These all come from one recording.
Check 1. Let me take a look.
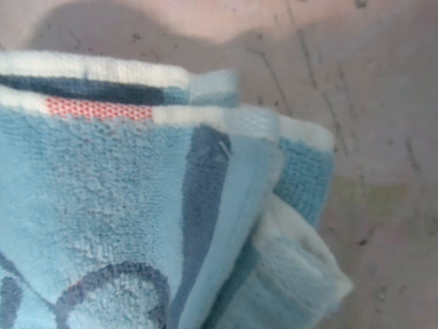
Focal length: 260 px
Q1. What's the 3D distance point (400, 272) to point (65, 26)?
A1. Around 145 mm.

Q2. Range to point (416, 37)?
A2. Around 80 mm.

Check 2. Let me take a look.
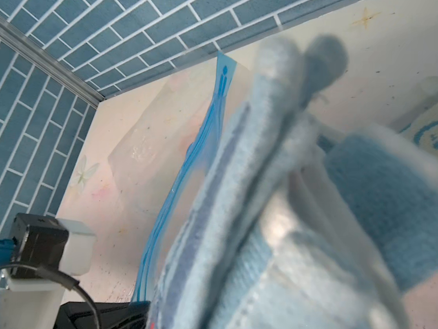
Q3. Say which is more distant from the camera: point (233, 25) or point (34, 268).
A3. Point (233, 25).

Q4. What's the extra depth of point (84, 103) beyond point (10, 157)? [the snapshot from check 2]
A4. Around 168 mm.

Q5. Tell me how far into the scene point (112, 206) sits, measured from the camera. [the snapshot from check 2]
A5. Around 515 mm.

